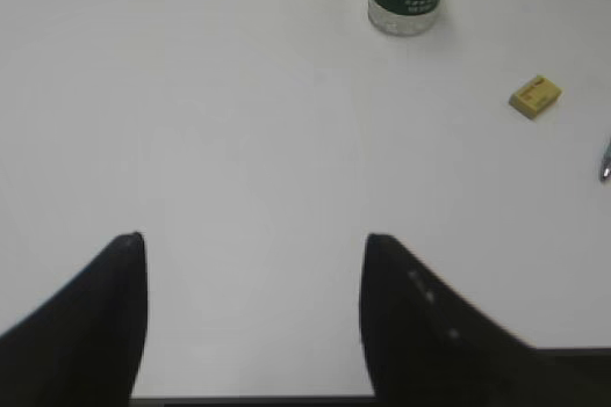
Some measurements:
Would a 0.66 metres advance of the TCP along its approach vector fall short of the yellow eraser @ column 539, row 93? No.
Camera view: the yellow eraser @ column 539, row 93 left or right of the gripper? Right.
